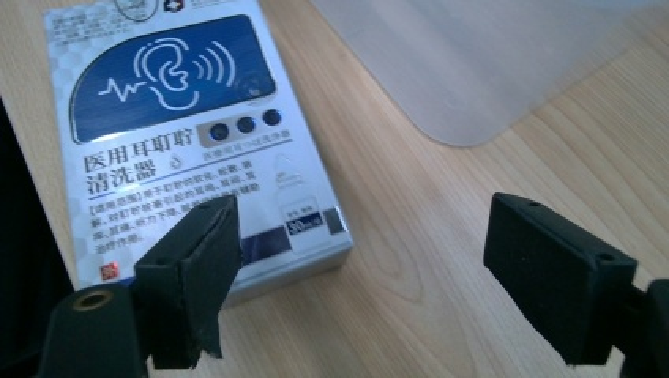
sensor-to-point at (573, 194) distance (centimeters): 17
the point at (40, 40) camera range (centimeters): 18
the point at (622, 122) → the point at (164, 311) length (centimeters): 24
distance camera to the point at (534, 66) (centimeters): 20
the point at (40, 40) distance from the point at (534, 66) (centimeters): 27
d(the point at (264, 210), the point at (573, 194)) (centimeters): 15
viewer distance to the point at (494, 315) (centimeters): 15
